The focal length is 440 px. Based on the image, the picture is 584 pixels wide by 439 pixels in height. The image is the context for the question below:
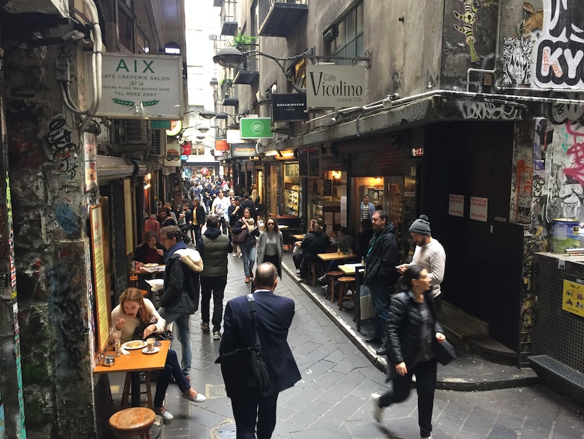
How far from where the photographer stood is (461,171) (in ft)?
23.0

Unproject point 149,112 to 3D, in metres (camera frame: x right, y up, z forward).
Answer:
(-1.38, 1.03, 4.21)

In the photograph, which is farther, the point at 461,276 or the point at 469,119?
the point at 461,276

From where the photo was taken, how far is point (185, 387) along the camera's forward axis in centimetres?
505

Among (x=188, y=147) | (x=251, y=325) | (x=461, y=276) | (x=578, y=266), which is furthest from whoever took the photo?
(x=188, y=147)

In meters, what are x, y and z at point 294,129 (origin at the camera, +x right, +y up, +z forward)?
(0.08, 3.01, 14.59)

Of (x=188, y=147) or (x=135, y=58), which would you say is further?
(x=188, y=147)

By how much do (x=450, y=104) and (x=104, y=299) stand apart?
184 inches

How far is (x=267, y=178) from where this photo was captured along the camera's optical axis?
22109mm

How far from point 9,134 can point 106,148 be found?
3.60 m

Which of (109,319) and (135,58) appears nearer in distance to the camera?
(135,58)

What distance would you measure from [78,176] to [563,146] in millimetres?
5834

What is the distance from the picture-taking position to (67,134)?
379 centimetres

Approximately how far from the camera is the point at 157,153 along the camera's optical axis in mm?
12188

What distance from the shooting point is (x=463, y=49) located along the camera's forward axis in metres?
5.74

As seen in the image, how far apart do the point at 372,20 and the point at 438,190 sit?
136 inches

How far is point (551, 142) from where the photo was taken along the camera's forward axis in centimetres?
568

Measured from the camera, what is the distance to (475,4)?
5.69 m

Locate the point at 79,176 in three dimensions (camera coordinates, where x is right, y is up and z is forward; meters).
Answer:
(-1.87, 0.38, 3.85)

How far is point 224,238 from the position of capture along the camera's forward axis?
286 inches

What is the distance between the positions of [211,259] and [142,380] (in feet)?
6.97

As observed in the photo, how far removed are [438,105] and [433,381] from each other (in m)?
3.29

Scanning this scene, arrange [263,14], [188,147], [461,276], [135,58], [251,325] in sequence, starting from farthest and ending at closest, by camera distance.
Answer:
[188,147] → [263,14] → [461,276] → [135,58] → [251,325]
